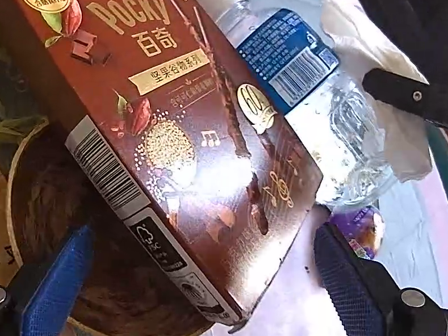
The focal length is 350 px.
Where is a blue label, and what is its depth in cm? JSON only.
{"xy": [288, 57], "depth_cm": 16.6}
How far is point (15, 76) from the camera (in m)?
0.153
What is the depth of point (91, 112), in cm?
9.8
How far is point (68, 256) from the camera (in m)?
0.089
